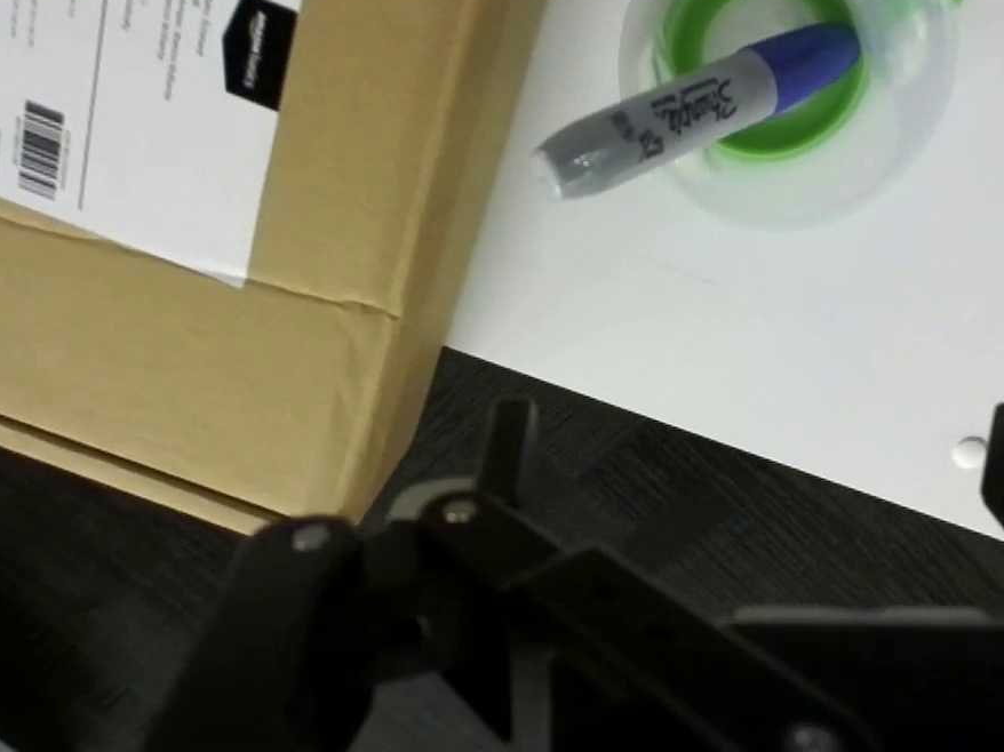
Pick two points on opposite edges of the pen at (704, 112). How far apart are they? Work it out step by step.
Physical size: about 2.0 cm
Opposite edges: (688, 75), (717, 140)
Apparent size = sqrt((717 - 688)^2 + (140 - 75)^2) = 71 px
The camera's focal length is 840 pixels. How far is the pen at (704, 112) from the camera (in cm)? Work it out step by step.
Distance from the camera = focal length * physical size / apparent size = 840 * 2.0 / 71 = 23.7 cm
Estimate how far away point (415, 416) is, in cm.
33.2
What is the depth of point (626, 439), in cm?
104.1
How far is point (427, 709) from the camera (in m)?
1.290
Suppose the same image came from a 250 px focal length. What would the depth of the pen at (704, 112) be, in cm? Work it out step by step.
Distance from the camera = focal length * physical size / apparent size = 250 * 2.0 / 71 = 7.0 cm
